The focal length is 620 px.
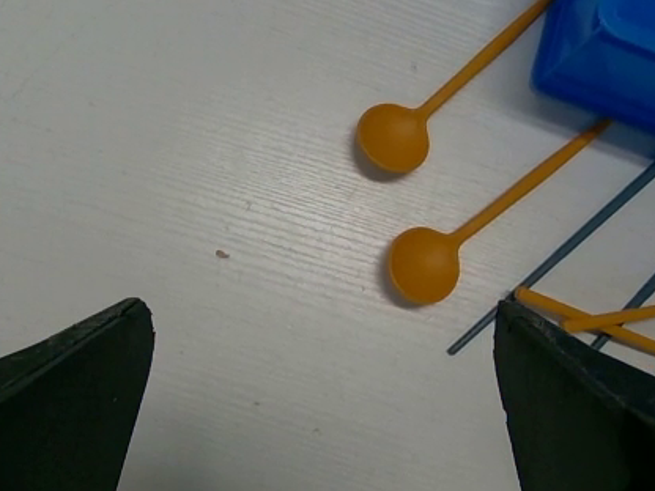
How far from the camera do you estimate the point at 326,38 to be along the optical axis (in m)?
0.350

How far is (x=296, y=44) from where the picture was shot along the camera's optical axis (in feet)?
1.141

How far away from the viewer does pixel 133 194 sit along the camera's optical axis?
1.075 ft

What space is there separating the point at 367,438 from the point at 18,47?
27.8 centimetres

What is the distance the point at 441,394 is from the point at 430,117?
0.155 meters

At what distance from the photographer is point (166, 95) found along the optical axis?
33.6 centimetres

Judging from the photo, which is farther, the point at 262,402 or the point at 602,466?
the point at 262,402

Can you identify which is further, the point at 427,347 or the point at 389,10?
the point at 389,10

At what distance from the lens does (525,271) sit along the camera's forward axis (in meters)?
0.347

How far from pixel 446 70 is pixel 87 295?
9.18 inches

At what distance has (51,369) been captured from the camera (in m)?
0.101

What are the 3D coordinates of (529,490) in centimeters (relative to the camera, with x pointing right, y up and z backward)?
(3.9, -4.8, -11.9)

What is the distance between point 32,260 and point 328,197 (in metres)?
0.156

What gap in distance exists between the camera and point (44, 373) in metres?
0.099

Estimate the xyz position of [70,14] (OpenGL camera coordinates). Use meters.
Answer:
(-0.139, 0.125, -0.336)

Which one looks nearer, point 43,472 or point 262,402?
point 43,472

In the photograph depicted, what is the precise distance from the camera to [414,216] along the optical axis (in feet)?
1.126

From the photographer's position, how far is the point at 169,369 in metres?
0.318

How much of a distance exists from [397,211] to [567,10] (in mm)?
148

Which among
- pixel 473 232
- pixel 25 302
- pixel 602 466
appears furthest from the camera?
pixel 473 232

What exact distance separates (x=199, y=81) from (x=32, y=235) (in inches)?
4.69

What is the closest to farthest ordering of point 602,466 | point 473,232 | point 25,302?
point 602,466 < point 25,302 < point 473,232

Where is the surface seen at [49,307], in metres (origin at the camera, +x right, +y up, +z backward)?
(-0.141, -0.032, -0.316)
